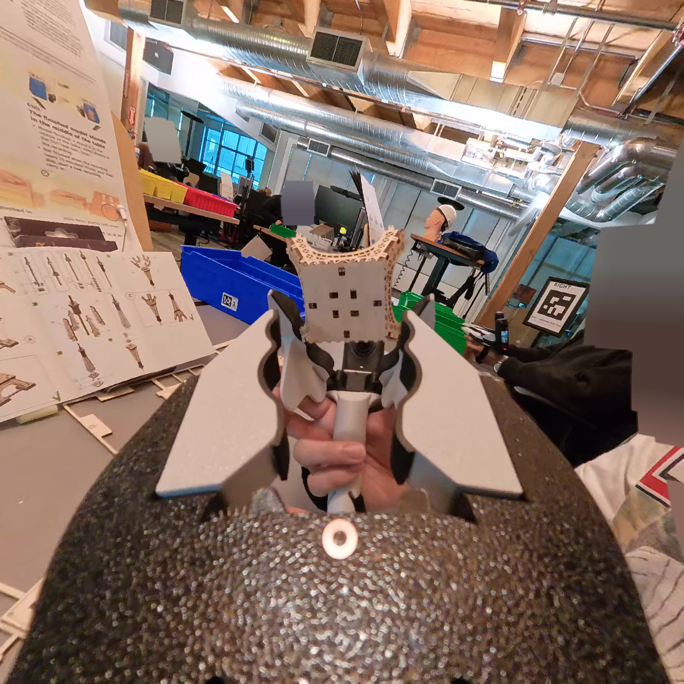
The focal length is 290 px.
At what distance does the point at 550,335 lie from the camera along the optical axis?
5.305 feet

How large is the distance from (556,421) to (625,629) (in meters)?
1.097

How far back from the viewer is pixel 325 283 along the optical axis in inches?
6.13

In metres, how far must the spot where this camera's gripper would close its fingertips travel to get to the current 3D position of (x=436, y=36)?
5.003

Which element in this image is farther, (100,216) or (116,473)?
(100,216)

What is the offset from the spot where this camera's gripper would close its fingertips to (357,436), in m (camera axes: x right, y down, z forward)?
(0.012, 0.086, 0.067)

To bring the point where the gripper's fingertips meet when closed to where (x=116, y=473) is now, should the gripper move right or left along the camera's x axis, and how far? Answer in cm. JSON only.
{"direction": "left", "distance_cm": 5.0}

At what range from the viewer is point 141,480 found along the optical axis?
0.063 m

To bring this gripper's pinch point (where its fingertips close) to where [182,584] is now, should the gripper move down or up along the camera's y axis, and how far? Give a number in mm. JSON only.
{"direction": "down", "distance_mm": 52}

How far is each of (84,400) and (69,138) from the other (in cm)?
32.8

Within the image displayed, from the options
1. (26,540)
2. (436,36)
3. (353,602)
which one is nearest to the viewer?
(353,602)

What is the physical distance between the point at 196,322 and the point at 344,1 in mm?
5169

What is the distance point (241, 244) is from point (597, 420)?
4.131 metres

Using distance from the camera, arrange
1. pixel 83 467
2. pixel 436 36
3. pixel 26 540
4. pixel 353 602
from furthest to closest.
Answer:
pixel 436 36
pixel 83 467
pixel 26 540
pixel 353 602

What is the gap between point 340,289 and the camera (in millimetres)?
156

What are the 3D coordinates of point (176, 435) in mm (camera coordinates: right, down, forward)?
(-42, 24, 73)

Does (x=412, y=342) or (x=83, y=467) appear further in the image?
(x=83, y=467)

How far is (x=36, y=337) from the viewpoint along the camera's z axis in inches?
11.09

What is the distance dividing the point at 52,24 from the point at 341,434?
590mm

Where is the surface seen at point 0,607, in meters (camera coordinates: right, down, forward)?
(-0.190, 0.148, 0.160)

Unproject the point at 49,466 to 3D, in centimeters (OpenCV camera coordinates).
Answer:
(-23.7, 10.1, 23.2)

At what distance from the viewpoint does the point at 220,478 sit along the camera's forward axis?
63 millimetres

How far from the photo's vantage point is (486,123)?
124.44 inches

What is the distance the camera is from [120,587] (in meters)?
0.047

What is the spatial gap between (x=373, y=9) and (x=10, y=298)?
5.101 meters

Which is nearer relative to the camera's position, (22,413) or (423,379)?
(423,379)

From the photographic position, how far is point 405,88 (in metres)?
3.171
